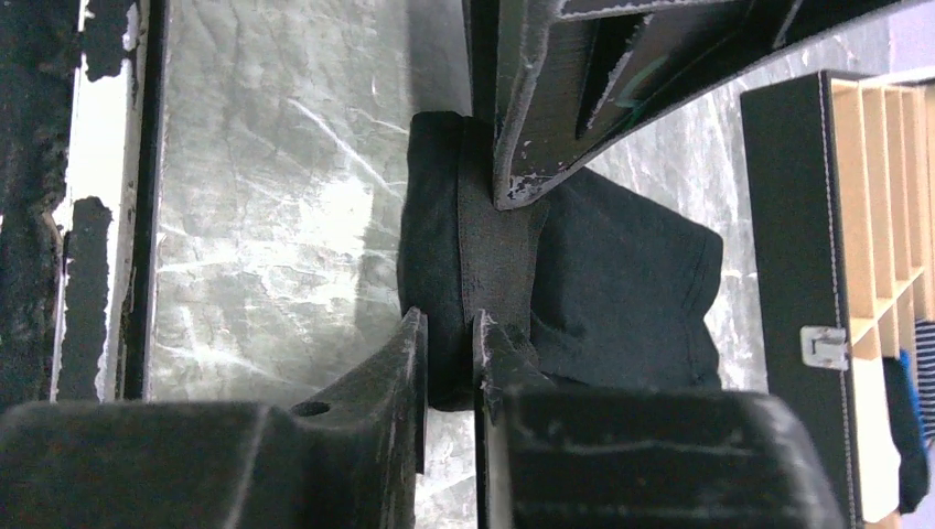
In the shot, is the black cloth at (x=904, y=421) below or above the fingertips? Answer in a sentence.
In the shot, the black cloth at (x=904, y=421) is below the fingertips.
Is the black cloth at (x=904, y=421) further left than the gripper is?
no
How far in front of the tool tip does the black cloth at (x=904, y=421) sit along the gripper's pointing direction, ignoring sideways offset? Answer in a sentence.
Along the gripper's pointing direction, the black cloth at (x=904, y=421) lies ahead of the fingertips by 6 cm.
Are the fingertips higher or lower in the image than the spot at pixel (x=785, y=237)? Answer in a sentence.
In the image, the fingertips appear lower than the spot at pixel (x=785, y=237).
